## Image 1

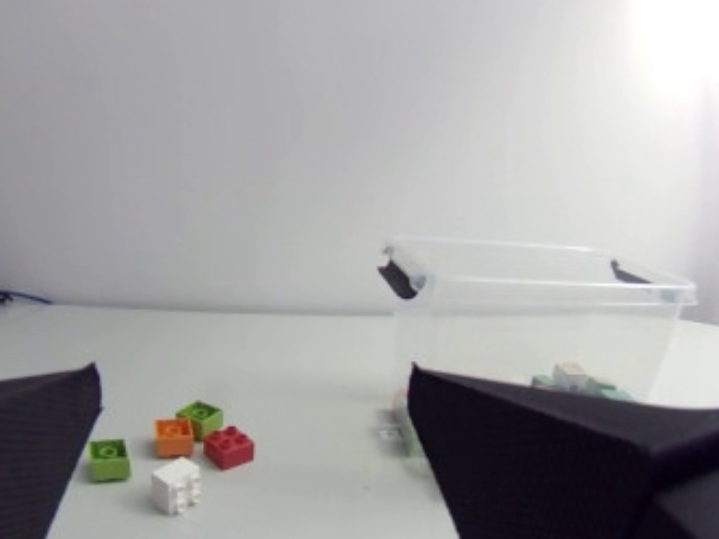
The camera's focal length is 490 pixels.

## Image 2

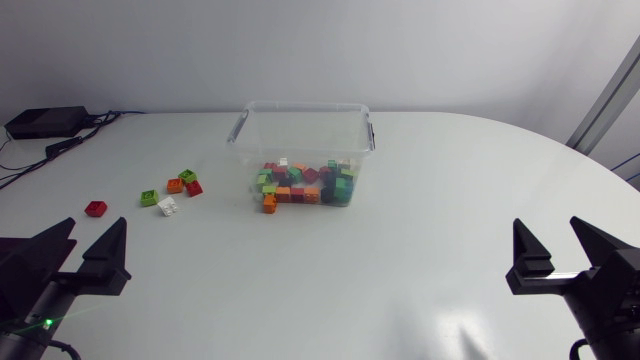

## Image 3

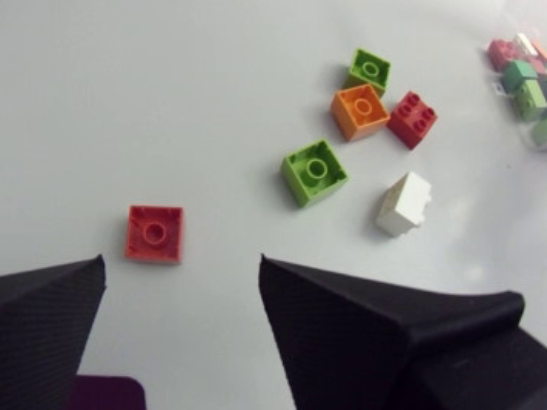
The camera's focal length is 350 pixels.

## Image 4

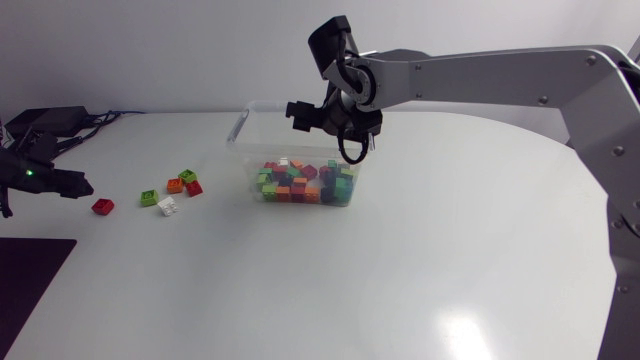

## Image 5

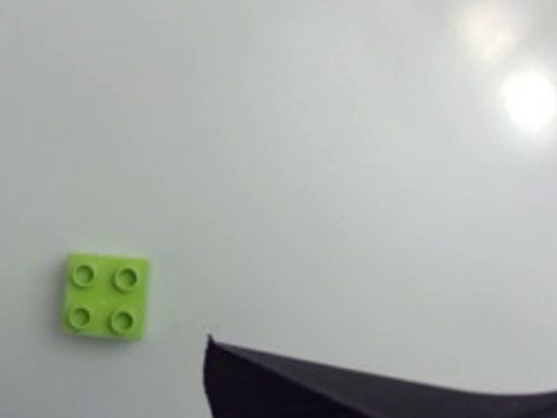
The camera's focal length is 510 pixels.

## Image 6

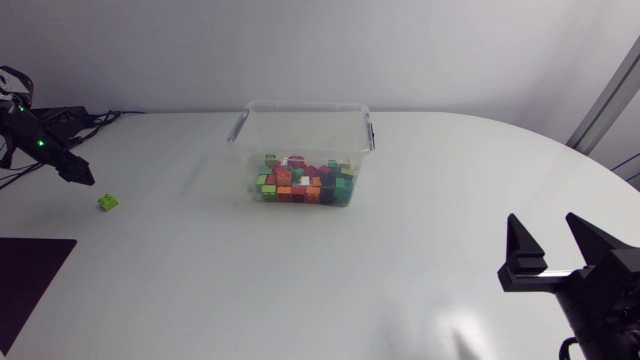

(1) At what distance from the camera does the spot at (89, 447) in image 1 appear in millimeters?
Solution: Looking through the camera, the spot at (89, 447) in image 1 is about 327 millimetres away.
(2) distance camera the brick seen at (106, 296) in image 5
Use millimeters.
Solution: From where the picture was taken, the brick seen at (106, 296) in image 5 is about 190 millimetres away.
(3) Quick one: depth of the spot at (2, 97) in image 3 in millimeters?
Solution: The picture puts the spot at (2, 97) in image 3 at a depth of 222 millimetres.
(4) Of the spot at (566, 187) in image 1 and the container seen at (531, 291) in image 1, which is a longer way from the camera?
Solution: Depth comparison of the spot at (566, 187) in image 1 and the container seen at (531, 291) in image 1: the farther is the spot at (566, 187) in image 1.
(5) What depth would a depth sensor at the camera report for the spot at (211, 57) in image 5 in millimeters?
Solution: The spot at (211, 57) in image 5 sits 216 millimetres from the camera.
